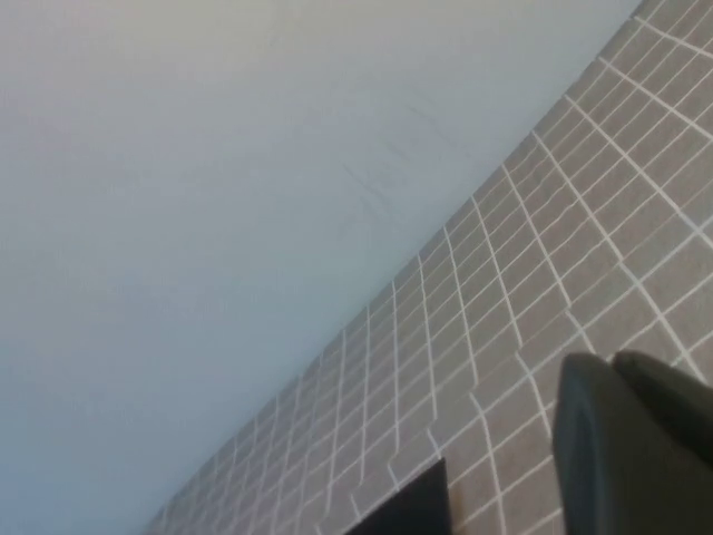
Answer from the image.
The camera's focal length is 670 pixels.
Along the viewing direction, how far away is the point at 148,203? Measure in metres. Roughly is fine.
approx. 0.85m
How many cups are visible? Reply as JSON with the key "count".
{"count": 0}
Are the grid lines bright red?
No, they are whitish.
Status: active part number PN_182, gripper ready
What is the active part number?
The active part number is PN_182.
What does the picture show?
A tilted view of a brownish-grey surface with a grid of pale lines, a plain pale bluish-grey area beyond it, and dark objects along the bottom edge.
